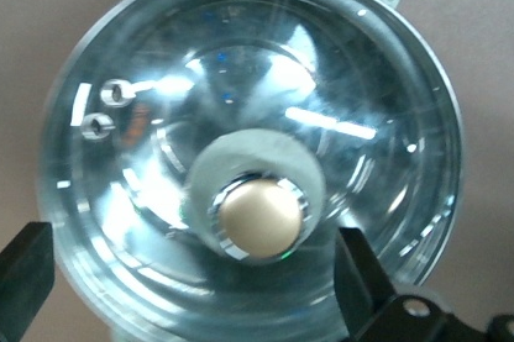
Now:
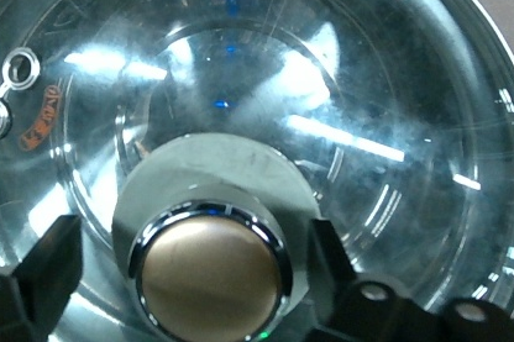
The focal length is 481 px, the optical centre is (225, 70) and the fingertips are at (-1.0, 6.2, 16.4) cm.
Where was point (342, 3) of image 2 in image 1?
[320, 22]
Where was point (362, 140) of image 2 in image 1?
[343, 124]
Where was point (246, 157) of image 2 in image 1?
[274, 142]
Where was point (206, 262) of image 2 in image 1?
[258, 209]
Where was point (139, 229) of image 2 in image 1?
[212, 192]
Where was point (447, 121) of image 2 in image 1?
[401, 109]
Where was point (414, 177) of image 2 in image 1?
[380, 149]
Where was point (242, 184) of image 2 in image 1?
[272, 160]
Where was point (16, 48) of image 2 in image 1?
[108, 79]
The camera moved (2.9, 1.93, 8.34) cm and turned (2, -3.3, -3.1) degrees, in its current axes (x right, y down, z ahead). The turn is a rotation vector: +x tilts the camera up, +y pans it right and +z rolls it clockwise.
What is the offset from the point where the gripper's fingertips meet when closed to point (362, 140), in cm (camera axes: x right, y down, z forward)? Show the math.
In image 1: (343, 124)
Lens distortion: small
Corrected for the turn = (343, 124) rotated by (-2, 3.3, 3.1) degrees = (370, 149)
Shift in y = 149 − 140 = 9 px, too small to triangulate
Depth ≈ 21.3 cm
Right of the camera = (x − centre x) × depth ÷ focal length = (362 − 225) × 21.3 ÷ 481 = 6.1 cm
Down from the camera = (y − centre y) × depth ÷ focal length = (140 − 70) × 21.3 ÷ 481 = 3.1 cm
Offset = (right, down, depth) − fingertips = (6.1, 3.1, 21.3) − (-1.0, 6.2, 16.4) = (7.1, -3.1, 4.9) cm
Between the fingers? no
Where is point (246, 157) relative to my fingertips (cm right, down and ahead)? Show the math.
In image 1: (274, 142)
Lens distortion: small
Corrected for the turn = (274, 142) rotated by (-2, 3.3, 3.1) degrees = (298, 163)
Shift in x = 298 − 246 = 52 px
Pixels from centre = 298 − 225 = 73 px
Depth = (focal length × move right − pixels from centre × move ahead) ÷ shift = (481 × 2.9 − 73 × 8.34) ÷ 52 = (1394.9 − 608.82) ÷ 52 = 786.08 ÷ 52 = 15.1 cm
Right of the camera = (x − centre x) × depth ÷ focal length = (246 − 225) × 15.1 ÷ 481 = 0.7 cm
Down from the camera = (y − centre y) × depth ÷ focal length = (157 − 70) × 15.1 ÷ 481 = 2.7 cm
Offset = (right, down, depth) − fingertips = (0.7, 2.7, 15.1) − (-1.0, 6.2, 16.4) = (1.7, -3.5, -1.3) cm
Between the fingers? no
